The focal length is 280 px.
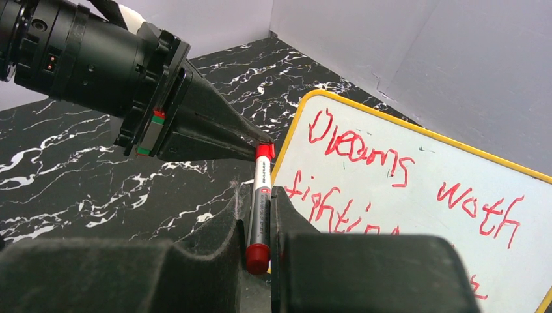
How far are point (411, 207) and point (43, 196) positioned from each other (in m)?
0.439

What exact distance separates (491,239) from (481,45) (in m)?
0.424

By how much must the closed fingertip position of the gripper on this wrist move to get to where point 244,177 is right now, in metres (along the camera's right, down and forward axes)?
(-0.042, 0.011, 0.290)

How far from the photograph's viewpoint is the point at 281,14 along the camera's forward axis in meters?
0.801

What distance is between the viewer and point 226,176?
435 mm

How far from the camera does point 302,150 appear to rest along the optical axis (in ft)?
0.990

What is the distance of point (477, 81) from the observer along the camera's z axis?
55.4 cm

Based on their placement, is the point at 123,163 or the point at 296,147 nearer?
the point at 296,147

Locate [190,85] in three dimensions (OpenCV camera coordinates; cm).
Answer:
(-5.1, -4.4, 16.8)

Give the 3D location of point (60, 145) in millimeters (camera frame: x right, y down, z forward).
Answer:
(-320, -21, 415)

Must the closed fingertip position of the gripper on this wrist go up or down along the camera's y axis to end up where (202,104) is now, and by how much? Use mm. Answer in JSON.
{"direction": "up", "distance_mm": 52}

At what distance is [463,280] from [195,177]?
1.363 ft

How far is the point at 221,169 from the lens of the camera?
17.38 inches

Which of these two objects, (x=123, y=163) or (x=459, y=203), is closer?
(x=459, y=203)

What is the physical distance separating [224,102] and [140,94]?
1.96 inches

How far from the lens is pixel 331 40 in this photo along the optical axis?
73.5 cm

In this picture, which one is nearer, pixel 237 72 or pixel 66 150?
pixel 66 150

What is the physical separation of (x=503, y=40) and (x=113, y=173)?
68.7 centimetres

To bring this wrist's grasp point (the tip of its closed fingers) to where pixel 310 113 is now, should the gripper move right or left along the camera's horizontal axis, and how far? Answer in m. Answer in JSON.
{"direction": "right", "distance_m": 0.044}

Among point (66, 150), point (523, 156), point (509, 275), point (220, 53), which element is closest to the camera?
point (509, 275)

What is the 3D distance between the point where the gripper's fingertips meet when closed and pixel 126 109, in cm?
10.4

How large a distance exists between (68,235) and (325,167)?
30.9 centimetres

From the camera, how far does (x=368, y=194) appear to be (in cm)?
29.3

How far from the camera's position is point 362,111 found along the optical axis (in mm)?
285

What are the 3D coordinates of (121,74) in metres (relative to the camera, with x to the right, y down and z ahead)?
(-0.092, -0.051, 0.167)

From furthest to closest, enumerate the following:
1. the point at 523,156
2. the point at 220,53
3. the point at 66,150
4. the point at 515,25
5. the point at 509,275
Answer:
the point at 220,53 > the point at 523,156 > the point at 515,25 > the point at 66,150 > the point at 509,275

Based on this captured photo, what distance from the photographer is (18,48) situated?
0.473ft
